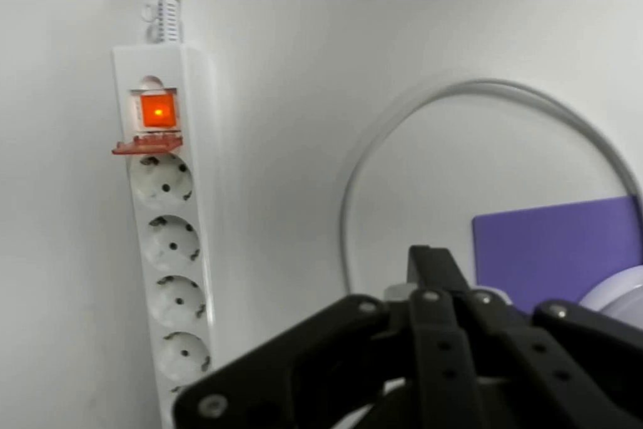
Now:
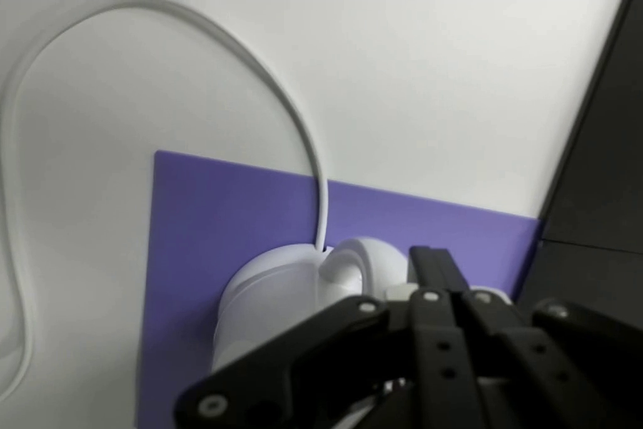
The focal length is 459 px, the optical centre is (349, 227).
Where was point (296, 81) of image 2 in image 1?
[594, 108]
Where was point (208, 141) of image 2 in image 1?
[520, 193]
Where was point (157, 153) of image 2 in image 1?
[475, 218]
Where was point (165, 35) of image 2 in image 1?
[467, 111]
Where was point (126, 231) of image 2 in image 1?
hidden
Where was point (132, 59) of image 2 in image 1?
[442, 141]
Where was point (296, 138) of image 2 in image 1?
[605, 162]
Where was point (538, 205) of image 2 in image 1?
out of view
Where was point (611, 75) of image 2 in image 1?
out of view
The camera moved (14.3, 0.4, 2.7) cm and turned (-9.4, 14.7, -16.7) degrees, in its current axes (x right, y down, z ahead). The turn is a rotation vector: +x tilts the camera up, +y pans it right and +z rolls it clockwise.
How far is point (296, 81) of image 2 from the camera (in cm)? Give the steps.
Match in image 1: (594, 108)
Lens distortion: small
With the camera's turn undone = (594, 108) rotated by (9.4, -14.7, 16.7) degrees = (498, 98)
Disparity in x = 498 − 296 = 202 px
Pixels from centre = 498 − 349 = 149 px
Depth = (focal length × move right − pixels from centre × move ahead) / disparity = (459 × 14.3 − 149 × 2.7) / 202 = (6563.7 − 402.3) / 202 = 6161.4 / 202 = 30.5 cm
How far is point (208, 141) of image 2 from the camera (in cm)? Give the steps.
Match in image 1: (520, 193)
Lens distortion: small
With the camera's turn undone = (520, 193) rotated by (9.4, -14.7, 16.7) degrees = (411, 153)
Disparity in x = 411 − 208 = 203 px
Pixels from centre = 411 − 349 = 62 px
Depth = (focal length × move right − pixels from centre × move ahead) / disparity = (459 × 14.3 − 62 × 2.7) / 203 = (6563.7 − 167.4) / 203 = 6396.3 / 203 = 31.5 cm
